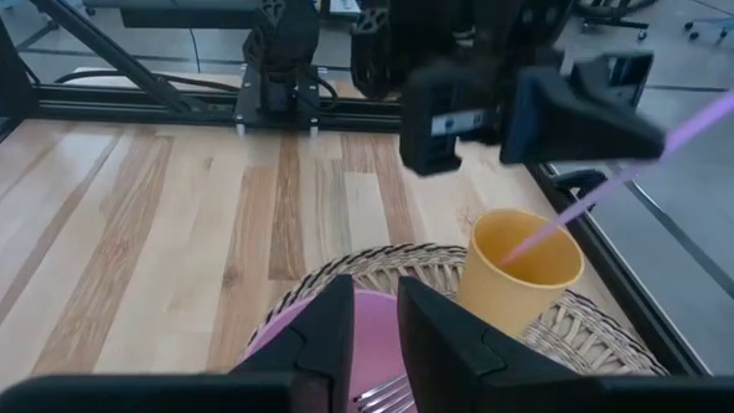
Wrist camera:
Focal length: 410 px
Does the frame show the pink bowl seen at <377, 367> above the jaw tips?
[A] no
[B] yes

A

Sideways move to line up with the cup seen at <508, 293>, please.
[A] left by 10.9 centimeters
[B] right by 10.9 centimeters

B

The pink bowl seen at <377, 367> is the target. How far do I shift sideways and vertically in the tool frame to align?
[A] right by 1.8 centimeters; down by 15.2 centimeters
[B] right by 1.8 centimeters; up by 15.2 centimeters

A

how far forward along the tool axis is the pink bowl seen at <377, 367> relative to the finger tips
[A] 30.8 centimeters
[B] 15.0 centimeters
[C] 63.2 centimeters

B

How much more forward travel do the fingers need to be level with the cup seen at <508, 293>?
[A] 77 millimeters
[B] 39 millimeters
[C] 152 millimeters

C

